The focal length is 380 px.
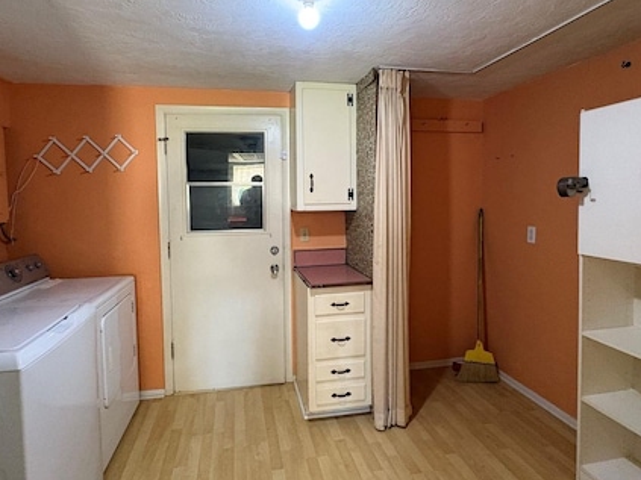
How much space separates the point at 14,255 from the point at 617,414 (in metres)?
3.71

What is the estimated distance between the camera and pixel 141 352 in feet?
9.44

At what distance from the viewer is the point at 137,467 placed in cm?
219

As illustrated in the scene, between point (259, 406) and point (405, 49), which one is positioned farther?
point (259, 406)

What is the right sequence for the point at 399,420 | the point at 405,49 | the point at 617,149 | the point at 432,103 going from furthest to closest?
the point at 432,103
the point at 399,420
the point at 405,49
the point at 617,149

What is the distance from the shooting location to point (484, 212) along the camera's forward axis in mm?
3255

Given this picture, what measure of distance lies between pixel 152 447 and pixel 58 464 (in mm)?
914

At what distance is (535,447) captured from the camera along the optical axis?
2336mm

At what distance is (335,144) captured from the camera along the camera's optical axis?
262 cm

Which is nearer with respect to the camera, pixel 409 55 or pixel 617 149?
pixel 617 149

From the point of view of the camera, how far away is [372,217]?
98.1 inches

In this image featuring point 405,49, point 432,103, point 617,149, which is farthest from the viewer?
point 432,103

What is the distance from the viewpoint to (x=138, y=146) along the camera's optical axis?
8.90 ft

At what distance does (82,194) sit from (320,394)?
219 centimetres

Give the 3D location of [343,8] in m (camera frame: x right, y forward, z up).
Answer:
(0.10, 1.55, 1.00)

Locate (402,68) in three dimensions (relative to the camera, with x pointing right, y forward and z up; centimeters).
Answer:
(52, 234, 110)

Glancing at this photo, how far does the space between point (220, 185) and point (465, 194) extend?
2064mm

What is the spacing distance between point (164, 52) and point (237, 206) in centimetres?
121

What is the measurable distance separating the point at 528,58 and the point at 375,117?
3.13ft

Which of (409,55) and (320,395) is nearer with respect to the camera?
(409,55)

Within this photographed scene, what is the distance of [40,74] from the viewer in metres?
2.36

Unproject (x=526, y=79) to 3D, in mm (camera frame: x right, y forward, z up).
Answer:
(1475, 2645, 1160)

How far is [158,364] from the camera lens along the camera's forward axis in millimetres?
2915
